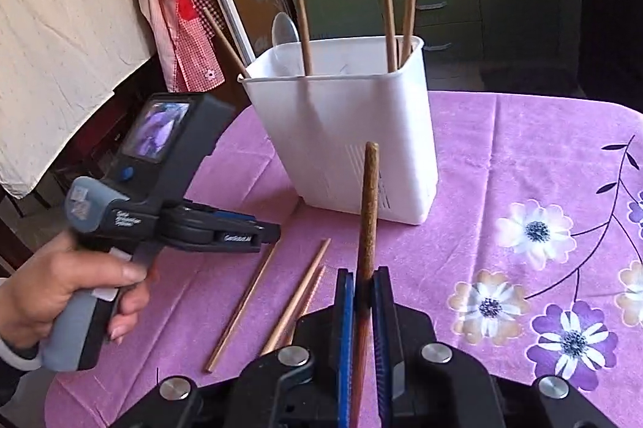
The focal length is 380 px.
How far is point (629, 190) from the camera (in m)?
0.303
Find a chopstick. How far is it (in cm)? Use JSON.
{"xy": [275, 336], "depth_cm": 29.3}
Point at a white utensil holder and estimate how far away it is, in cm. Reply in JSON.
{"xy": [320, 120], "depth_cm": 28.5}
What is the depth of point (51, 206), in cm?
206.7
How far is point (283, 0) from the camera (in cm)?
161.0
